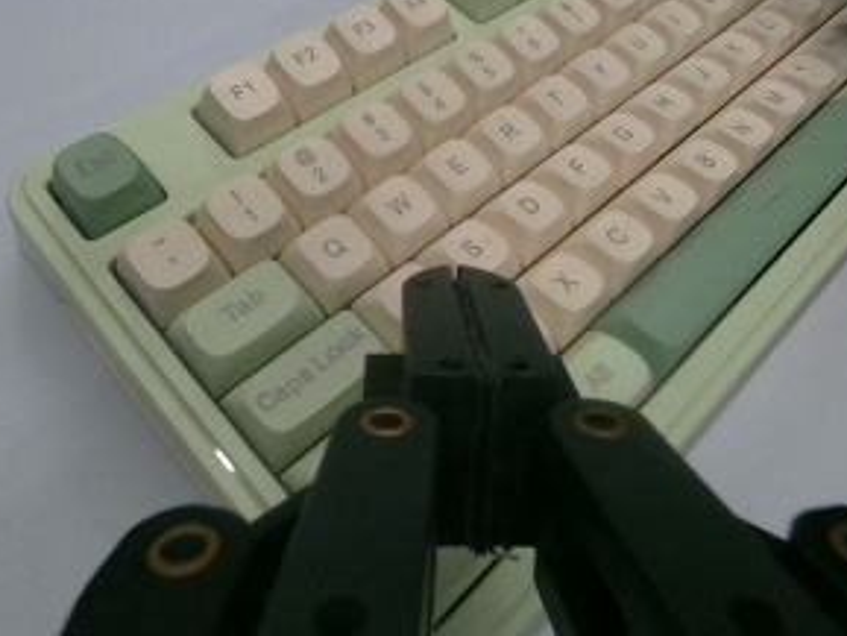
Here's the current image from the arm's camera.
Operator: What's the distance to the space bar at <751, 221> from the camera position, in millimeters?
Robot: 153 mm
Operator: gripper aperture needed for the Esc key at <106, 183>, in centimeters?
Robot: 2 cm
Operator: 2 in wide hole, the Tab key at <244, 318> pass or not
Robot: yes
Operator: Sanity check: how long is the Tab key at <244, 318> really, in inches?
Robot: 1 in
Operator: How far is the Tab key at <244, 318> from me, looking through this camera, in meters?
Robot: 0.13 m
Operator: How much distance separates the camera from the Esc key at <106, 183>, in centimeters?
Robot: 13 cm
